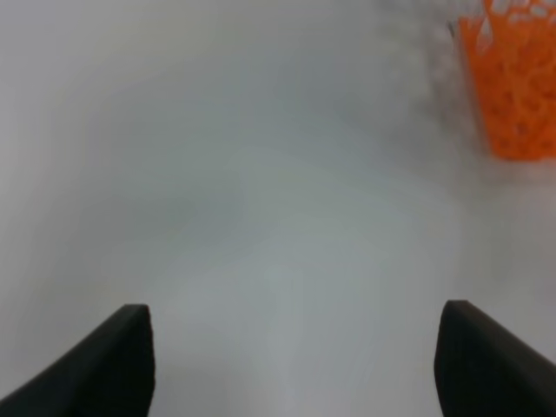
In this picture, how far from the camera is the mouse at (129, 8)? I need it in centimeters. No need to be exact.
I can't spot any mouse.
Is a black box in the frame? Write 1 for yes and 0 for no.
0
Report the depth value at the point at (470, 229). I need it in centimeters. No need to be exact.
40 cm
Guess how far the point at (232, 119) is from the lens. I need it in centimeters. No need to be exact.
44 cm
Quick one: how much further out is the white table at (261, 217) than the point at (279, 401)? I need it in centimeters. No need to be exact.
7 cm
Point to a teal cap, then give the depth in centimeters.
There isn't a teal cap in this view.
